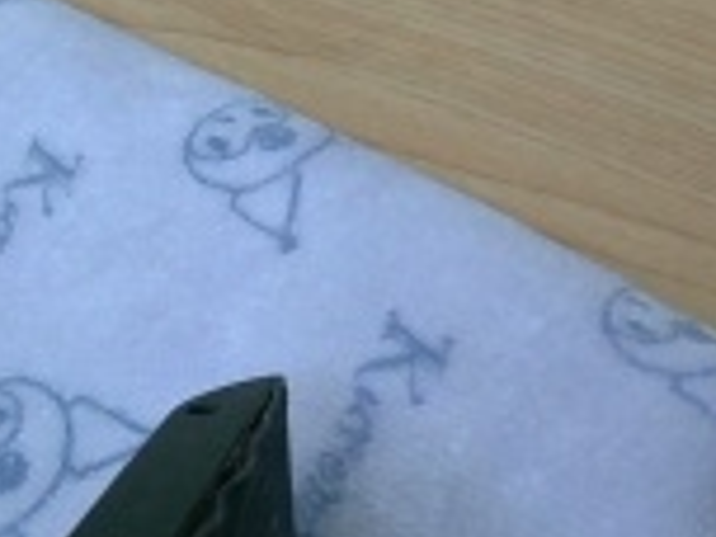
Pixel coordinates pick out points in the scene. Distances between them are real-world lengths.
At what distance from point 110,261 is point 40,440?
0.024 metres

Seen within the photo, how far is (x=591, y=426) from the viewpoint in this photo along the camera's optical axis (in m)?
0.097

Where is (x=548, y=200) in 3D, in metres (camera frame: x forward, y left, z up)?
(0.151, -0.028, 0.010)

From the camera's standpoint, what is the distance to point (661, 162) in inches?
5.98

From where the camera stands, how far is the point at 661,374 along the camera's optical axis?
3.87 inches

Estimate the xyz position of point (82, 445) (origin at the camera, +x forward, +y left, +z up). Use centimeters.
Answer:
(11.4, 2.9, -1.9)

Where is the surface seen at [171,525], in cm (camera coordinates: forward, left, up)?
(6.7, 1.2, -1.7)

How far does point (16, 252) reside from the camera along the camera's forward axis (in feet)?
0.432

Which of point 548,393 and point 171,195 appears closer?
point 548,393

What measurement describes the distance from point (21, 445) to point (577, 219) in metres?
0.080

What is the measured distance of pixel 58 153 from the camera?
138 millimetres

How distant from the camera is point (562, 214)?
149mm

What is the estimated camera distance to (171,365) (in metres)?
0.118

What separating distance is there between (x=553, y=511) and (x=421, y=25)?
0.346 feet

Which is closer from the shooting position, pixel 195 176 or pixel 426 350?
pixel 426 350

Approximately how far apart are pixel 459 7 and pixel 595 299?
3.39 inches

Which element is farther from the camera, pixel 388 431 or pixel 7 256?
pixel 7 256

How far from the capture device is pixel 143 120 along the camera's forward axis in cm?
14.0

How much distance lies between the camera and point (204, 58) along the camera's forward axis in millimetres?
182

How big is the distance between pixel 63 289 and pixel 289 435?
0.126 feet

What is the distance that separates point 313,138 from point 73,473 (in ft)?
0.166
